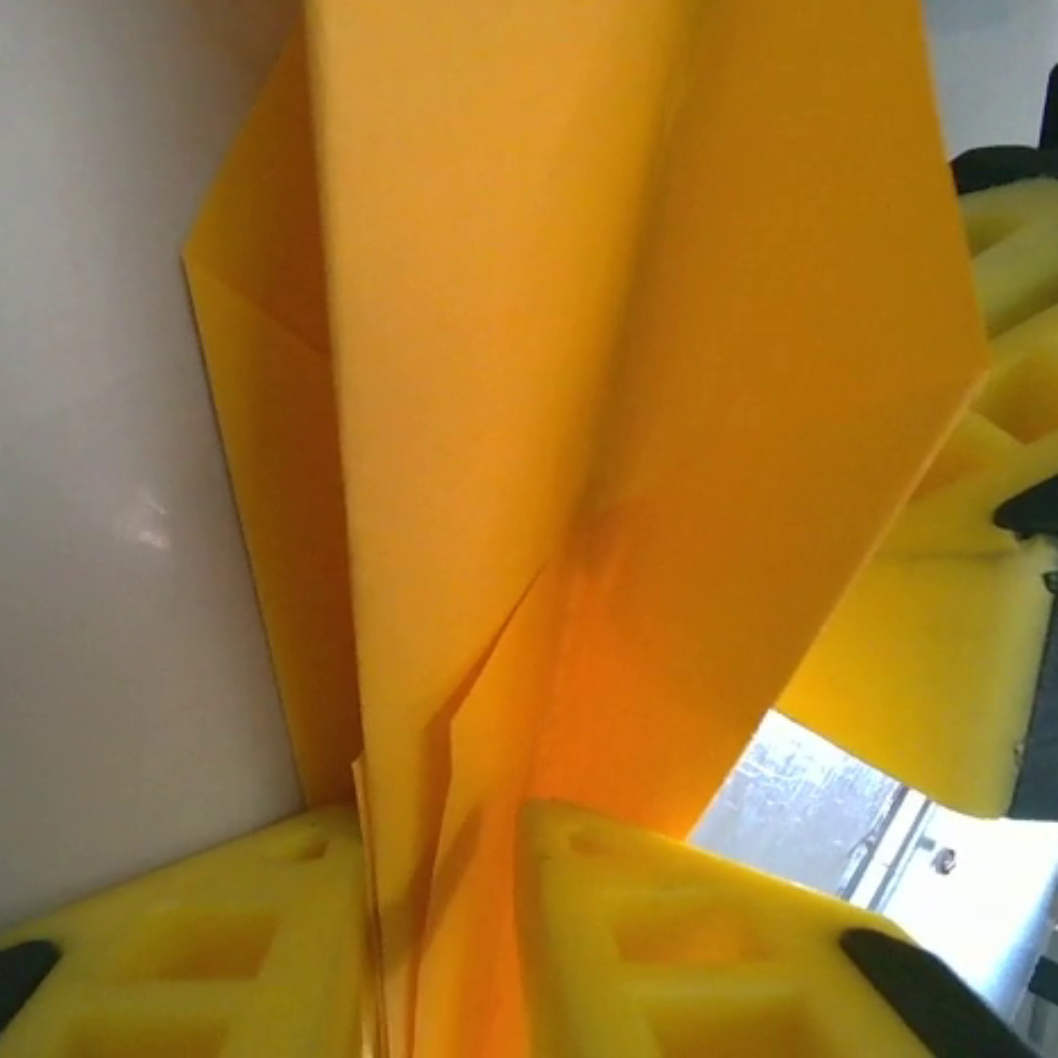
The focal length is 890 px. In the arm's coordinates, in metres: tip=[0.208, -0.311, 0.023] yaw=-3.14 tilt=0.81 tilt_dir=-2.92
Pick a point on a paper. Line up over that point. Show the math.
Paper: at (615, 311)
Spot straight below the gripper: (448, 844)
Offset right in the image ≈ 0.013 m
Offset up in the image ≈ 0.054 m
Image right, in the arm's axes = (cos(yaw), sin(yaw)) = (cos(-3.14), sin(-3.14)) = (-1.000, -0.002)
Image up, in the arm's axes = (-sin(yaw), cos(yaw)) = (0.002, -1.000)
Move = offset right * image right + offset up * image up = 0.013 * (-1.000, -0.002) + 0.054 * (0.002, -1.000) = (-0.013, -0.054) m
New position = tip + move = (0.208, -0.311) + (-0.013, -0.054) = (0.195, -0.365) m
Distance to move = sqrt((-0.013)^2 + (-0.054)^2) = 0.056 m
Lined up before the move (within 0.02 m)? 0.056 >= 0.02, so no
